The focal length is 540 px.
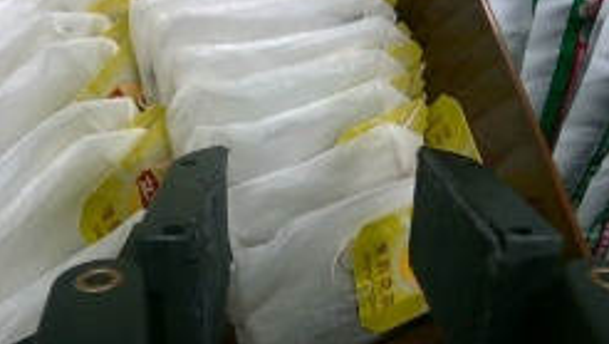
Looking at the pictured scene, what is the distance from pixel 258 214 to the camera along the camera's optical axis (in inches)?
4.28

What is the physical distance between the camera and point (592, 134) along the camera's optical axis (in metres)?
0.114

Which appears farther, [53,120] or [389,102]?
[389,102]

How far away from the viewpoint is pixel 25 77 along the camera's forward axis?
101 mm

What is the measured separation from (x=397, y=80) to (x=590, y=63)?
0.039m

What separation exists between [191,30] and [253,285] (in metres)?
0.053

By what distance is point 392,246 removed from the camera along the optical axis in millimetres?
116

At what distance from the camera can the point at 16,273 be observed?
0.094 meters

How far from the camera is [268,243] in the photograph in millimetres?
109

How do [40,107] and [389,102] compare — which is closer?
[40,107]

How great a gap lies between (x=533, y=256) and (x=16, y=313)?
0.278ft

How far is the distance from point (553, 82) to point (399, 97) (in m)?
0.032

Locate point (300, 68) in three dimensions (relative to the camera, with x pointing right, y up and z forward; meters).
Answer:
(-0.001, 0.022, 0.114)

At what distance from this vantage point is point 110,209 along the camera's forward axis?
4.08 inches

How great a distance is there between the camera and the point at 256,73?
11.2 cm

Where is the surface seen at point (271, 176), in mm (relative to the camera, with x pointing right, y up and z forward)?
(-7, -1, 110)

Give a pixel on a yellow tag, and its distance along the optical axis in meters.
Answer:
(384,273), 0.116 meters
